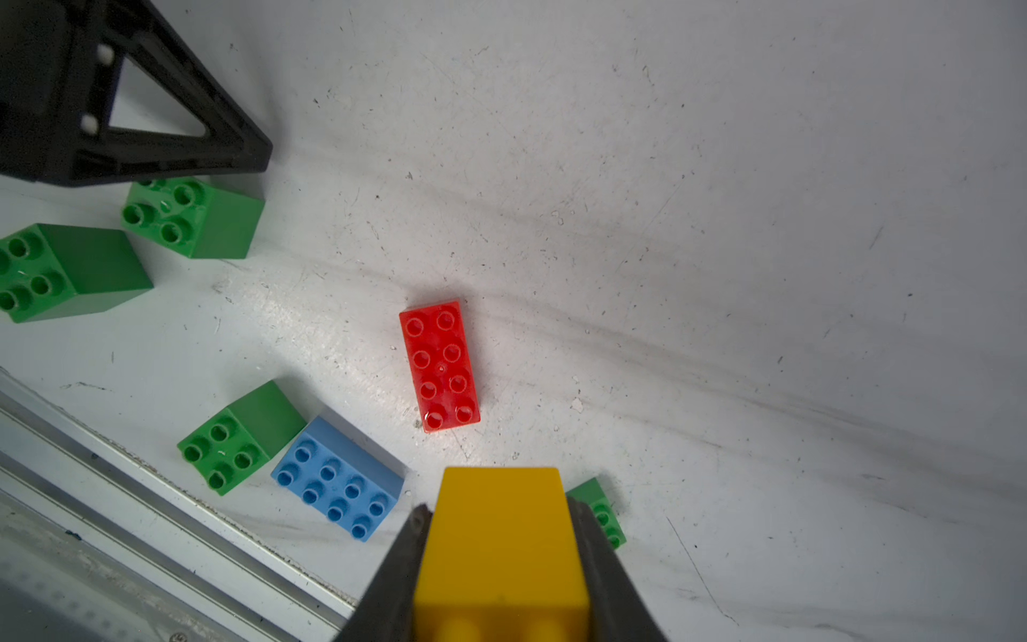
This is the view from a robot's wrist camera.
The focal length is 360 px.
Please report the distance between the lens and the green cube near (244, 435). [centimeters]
17.2 centimeters

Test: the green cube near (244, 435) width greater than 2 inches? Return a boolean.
false

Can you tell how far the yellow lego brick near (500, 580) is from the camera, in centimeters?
6.9 centimeters

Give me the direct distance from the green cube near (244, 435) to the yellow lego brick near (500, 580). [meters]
0.160 meters

